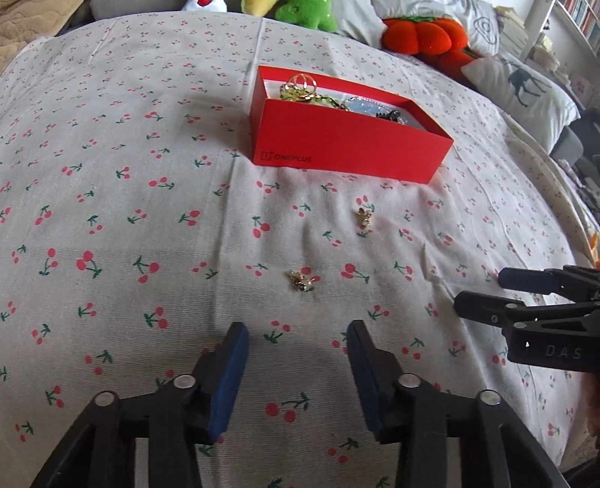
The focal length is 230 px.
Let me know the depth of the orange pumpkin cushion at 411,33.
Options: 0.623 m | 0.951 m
0.623 m
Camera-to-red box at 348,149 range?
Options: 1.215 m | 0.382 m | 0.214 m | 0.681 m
0.214 m
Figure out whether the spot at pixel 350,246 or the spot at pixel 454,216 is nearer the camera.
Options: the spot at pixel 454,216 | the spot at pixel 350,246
the spot at pixel 350,246
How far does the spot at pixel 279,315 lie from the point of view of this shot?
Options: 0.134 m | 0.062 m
0.134 m
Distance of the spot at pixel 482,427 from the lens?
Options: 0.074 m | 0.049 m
0.049 m
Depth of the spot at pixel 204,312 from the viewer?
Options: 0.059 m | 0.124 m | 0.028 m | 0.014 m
0.124 m
